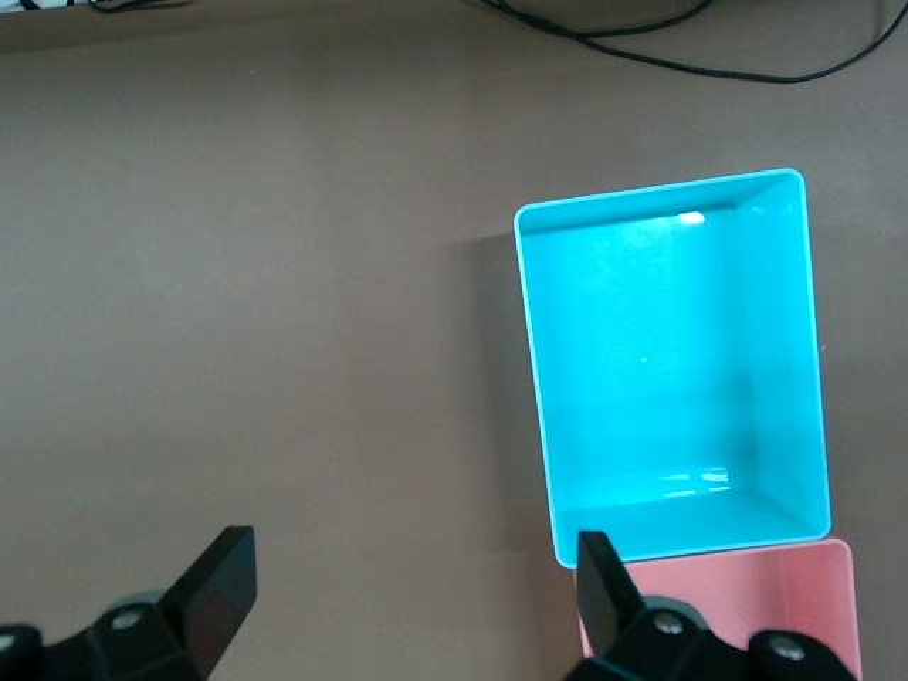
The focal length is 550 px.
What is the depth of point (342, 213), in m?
0.562
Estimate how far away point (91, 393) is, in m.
0.587
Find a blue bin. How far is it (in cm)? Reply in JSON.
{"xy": [670, 294], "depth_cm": 55.8}
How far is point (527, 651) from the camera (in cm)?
59.6
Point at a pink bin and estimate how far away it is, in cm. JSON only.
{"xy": [796, 588], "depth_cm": 56.5}
